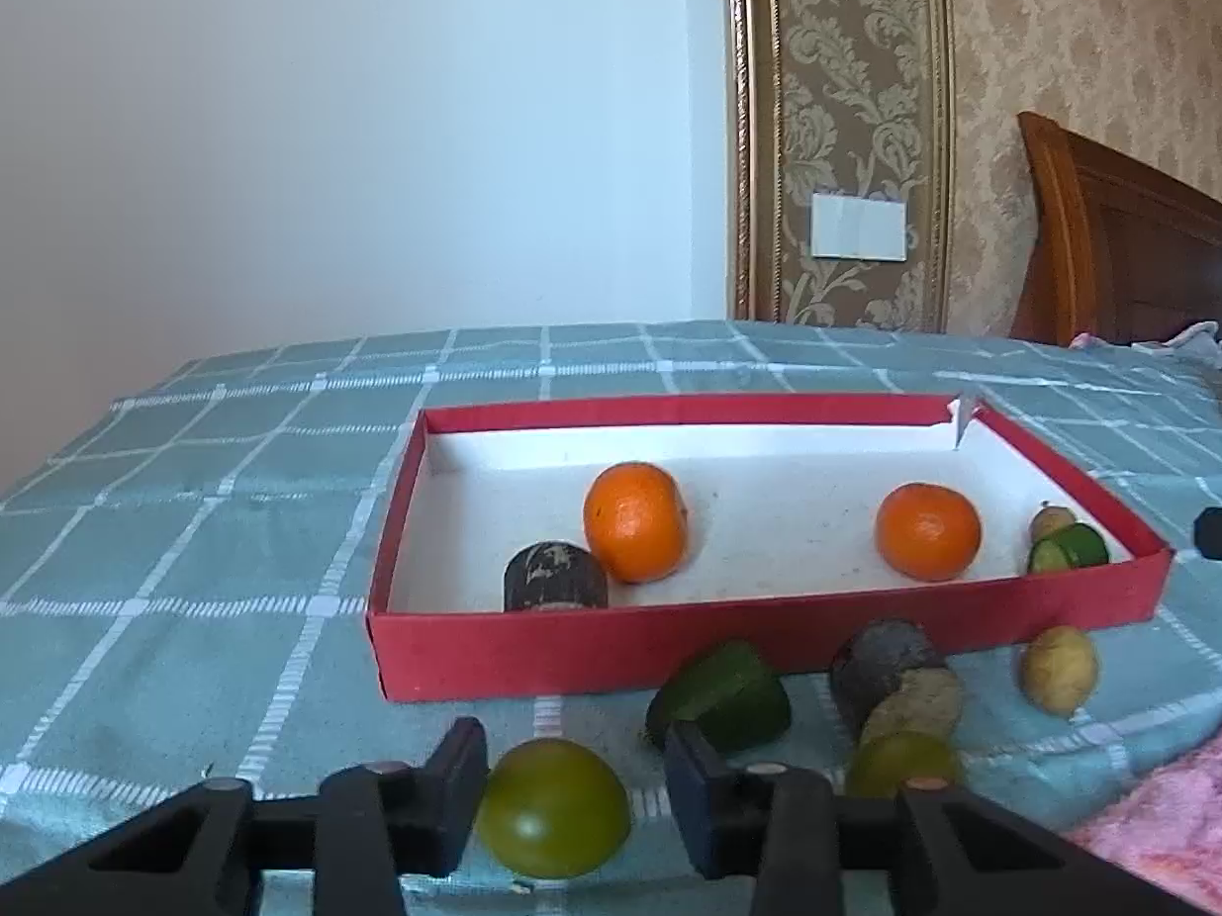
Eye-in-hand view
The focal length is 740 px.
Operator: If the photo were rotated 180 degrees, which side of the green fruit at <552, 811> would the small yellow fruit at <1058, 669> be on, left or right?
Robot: left
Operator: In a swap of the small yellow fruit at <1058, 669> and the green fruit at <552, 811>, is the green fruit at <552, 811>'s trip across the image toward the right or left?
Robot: right
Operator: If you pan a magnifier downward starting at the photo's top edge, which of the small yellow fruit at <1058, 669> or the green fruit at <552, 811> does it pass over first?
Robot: the small yellow fruit
